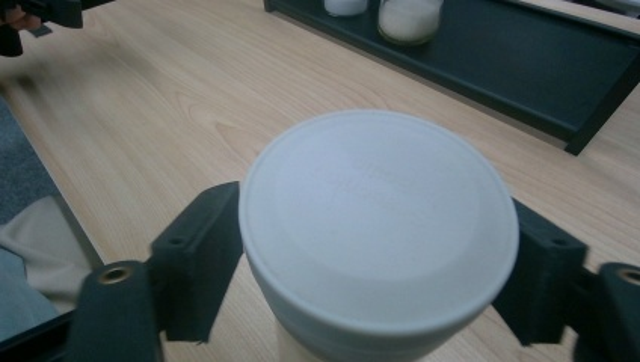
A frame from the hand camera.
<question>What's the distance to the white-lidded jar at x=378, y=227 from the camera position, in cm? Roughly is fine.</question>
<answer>8</answer>
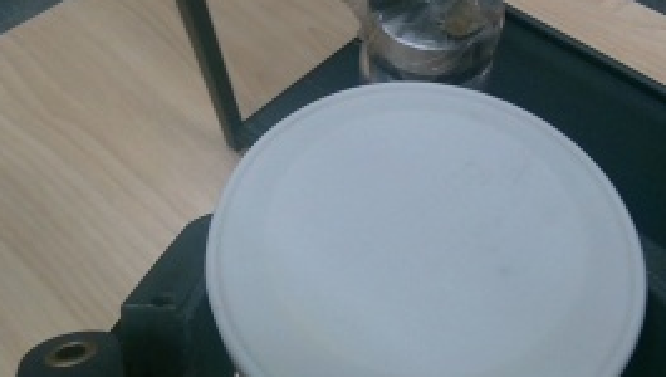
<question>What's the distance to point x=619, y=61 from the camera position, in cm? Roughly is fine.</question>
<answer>37</answer>
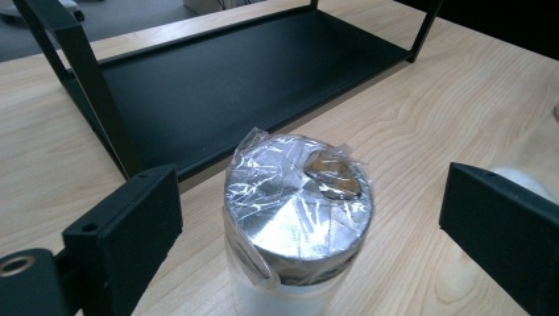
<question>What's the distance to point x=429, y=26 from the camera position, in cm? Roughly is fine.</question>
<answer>38</answer>
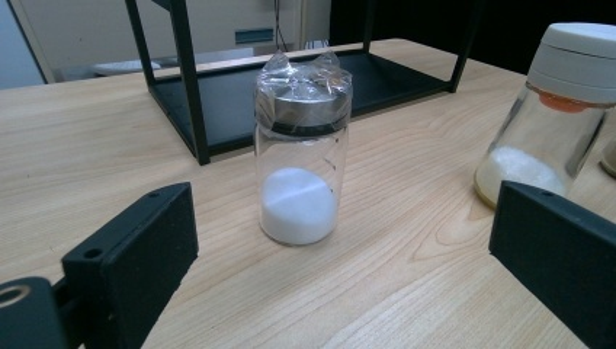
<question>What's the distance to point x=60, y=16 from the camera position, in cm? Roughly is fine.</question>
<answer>118</answer>
